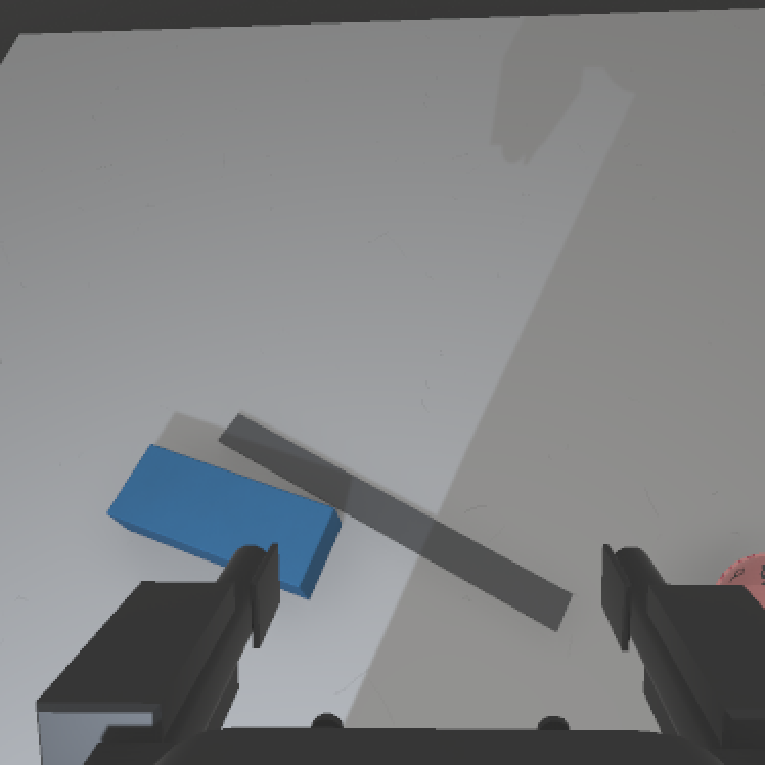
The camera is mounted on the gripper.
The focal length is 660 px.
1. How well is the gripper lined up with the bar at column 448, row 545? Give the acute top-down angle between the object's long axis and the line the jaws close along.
29 degrees
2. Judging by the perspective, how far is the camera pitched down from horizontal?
60 degrees
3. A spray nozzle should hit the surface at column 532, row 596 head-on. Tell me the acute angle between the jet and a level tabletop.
90 degrees
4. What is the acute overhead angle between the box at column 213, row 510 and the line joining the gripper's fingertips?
19 degrees
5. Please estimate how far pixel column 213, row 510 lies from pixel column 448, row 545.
0.15 m
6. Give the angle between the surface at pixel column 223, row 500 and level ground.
0 degrees
